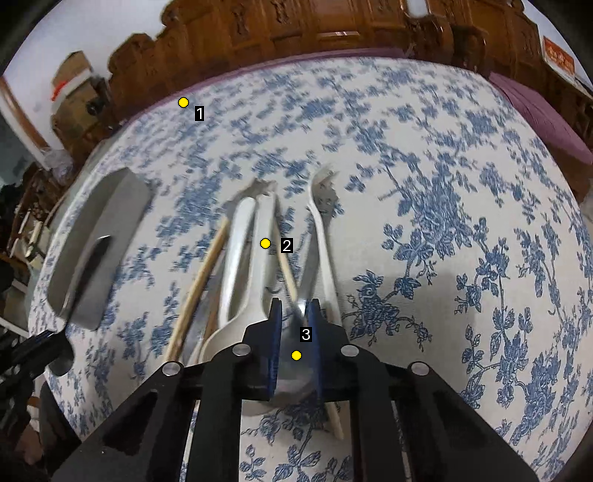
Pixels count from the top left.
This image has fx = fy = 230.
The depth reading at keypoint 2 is 6.0in.
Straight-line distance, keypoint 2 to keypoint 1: 23.4in.
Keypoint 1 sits 18.8in from the camera.
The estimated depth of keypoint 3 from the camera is 4.9in.
